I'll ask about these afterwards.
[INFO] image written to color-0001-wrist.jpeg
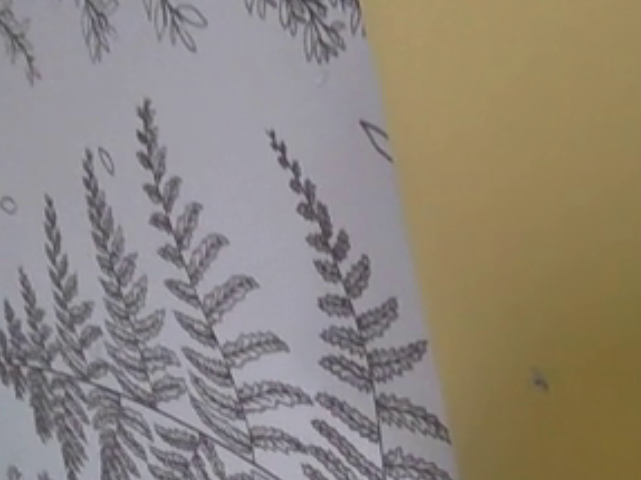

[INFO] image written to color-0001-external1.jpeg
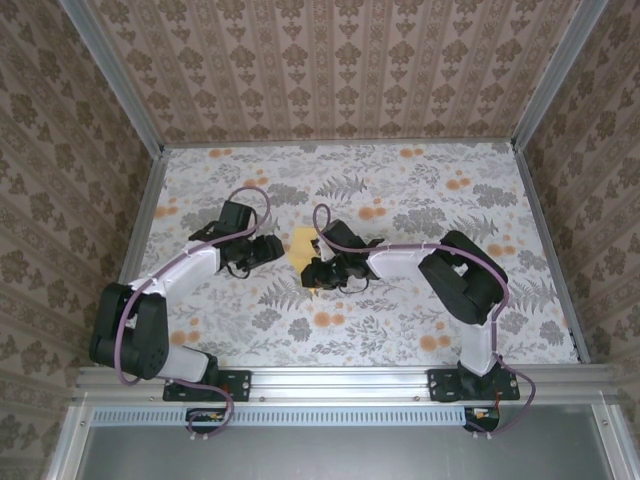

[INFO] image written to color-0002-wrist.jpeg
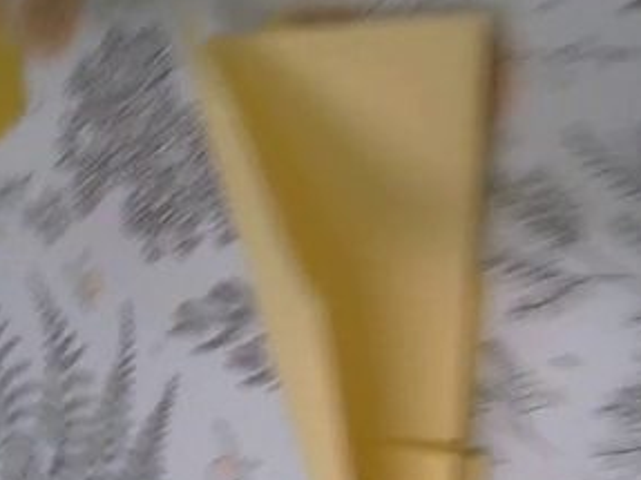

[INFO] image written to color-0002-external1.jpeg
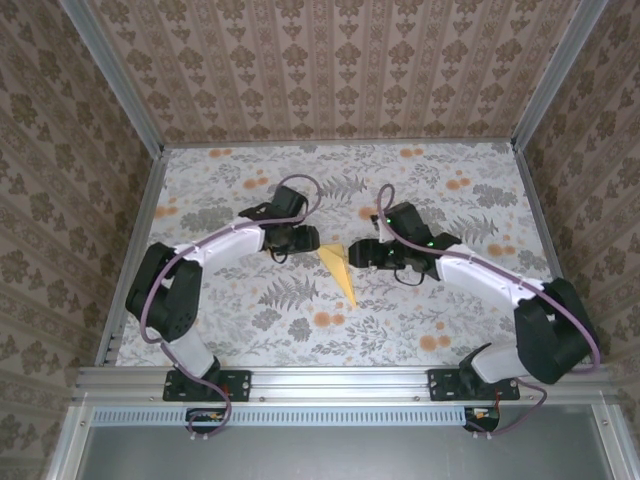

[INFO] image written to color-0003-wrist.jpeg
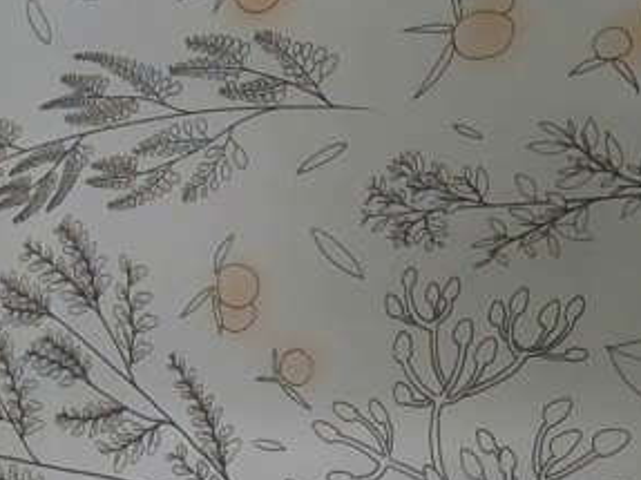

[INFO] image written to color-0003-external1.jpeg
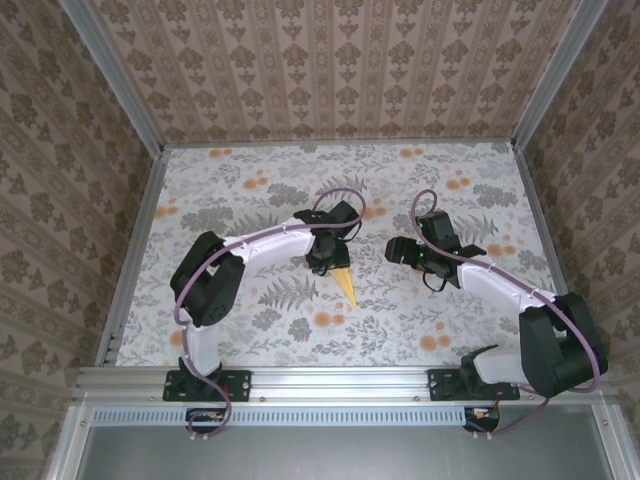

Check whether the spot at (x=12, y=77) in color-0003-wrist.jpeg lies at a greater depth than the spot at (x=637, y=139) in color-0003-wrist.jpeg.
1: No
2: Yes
2
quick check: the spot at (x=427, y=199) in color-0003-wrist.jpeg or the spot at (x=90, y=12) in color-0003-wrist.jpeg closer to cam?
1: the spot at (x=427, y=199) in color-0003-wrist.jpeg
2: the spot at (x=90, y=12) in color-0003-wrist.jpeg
1
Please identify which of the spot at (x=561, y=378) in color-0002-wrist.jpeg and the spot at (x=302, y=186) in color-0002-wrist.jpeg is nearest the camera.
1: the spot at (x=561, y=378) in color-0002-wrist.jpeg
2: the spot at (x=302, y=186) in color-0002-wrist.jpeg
1
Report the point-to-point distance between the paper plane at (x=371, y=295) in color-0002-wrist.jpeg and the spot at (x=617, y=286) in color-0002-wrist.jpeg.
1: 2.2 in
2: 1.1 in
1
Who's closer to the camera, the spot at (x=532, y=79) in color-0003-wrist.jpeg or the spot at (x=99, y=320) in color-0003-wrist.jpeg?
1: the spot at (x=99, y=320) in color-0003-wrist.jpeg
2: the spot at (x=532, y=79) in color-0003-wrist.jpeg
2
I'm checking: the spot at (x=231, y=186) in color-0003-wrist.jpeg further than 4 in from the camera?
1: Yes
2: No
1
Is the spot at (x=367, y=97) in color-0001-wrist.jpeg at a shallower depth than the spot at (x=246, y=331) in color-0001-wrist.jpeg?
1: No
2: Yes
2
